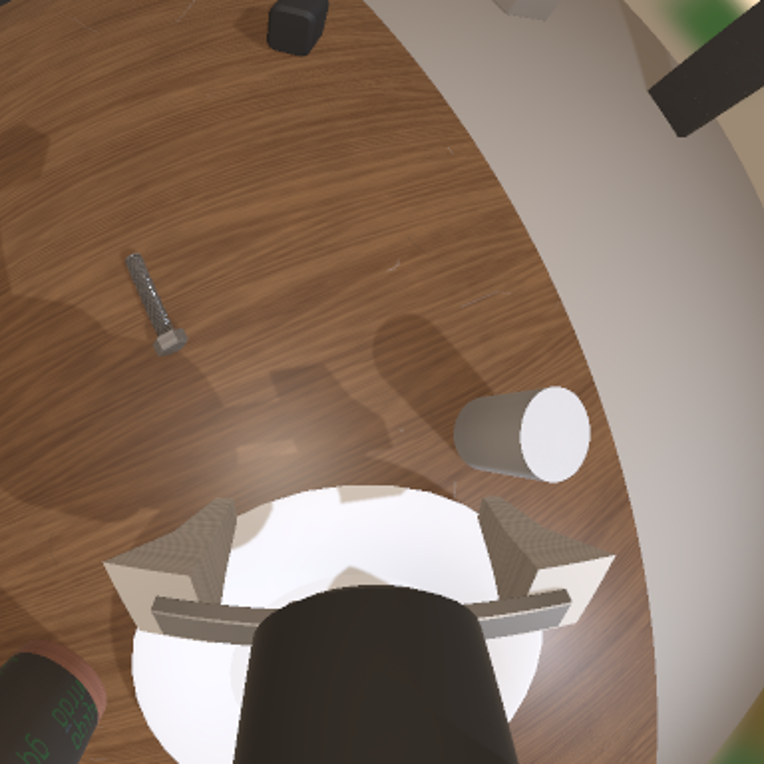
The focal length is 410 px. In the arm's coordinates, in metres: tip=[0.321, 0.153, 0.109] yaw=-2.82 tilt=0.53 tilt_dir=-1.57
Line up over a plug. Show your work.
Plug: at (295, 24)
Where the gripper would land: (350, 504)
Gap right in the picture ≈ -0.034 m
Gap up in the picture ≈ 0.242 m
Picture right, in the arm's axes = (cos(yaw), sin(yaw)) = (cos(-2.82), sin(-2.82)) = (-0.949, -0.316)
Picture up, in the arm's axes = (-sin(yaw), cos(yaw)) = (0.316, -0.949)
Move = gap right × picture right + gap up × picture up = -0.034 × (-0.949, -0.316) + 0.242 × (0.316, -0.949) = (0.109, -0.219) m
Goal = tip + move = (0.321, 0.153) + (0.109, -0.219) = (0.430, -0.066) m
Distance to move = √(0.109² + (-0.219)²) = 0.245 m
Already lined up (within 0.02 m)? 0.245 ≥ 0.02, so no
